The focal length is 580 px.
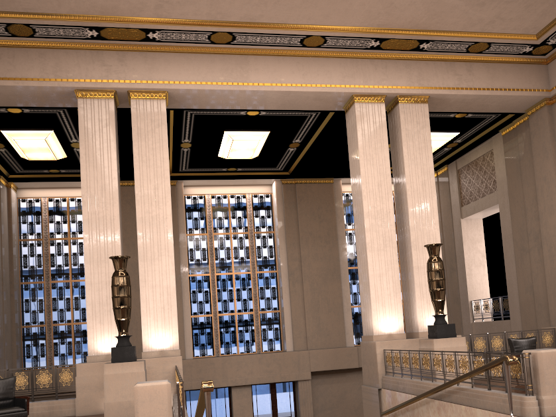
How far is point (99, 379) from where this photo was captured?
10.6 metres

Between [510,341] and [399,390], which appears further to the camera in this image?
[510,341]

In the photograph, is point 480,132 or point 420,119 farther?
point 480,132

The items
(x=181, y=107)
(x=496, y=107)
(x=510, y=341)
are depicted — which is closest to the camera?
(x=510, y=341)

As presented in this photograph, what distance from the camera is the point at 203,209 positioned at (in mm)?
19534

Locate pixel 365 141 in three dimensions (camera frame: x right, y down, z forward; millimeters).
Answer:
(1916, -1442, 13048)

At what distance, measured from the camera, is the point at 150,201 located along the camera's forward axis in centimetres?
1187

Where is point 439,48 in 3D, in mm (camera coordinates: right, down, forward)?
(3549, -3462, 13318)

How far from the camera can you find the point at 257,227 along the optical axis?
1974cm

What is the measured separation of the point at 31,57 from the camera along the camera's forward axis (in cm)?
1191

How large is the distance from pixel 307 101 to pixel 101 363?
7.09 m

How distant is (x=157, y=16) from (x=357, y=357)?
11.8 m

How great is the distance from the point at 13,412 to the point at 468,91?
11.4 m

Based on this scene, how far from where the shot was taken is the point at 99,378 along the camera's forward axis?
34.9 feet

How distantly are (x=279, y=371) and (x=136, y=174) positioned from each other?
869 centimetres

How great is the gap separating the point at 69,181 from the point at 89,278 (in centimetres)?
771

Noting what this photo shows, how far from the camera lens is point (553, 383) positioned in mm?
6952

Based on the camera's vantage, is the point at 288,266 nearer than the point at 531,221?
No

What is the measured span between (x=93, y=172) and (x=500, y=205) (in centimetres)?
1078

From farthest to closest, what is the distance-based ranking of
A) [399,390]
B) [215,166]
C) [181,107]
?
1. [215,166]
2. [181,107]
3. [399,390]

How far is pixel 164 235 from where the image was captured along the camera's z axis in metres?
11.8

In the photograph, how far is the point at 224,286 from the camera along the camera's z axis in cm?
1907

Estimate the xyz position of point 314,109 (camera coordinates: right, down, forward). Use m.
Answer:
(0.84, -2.26, 13.85)
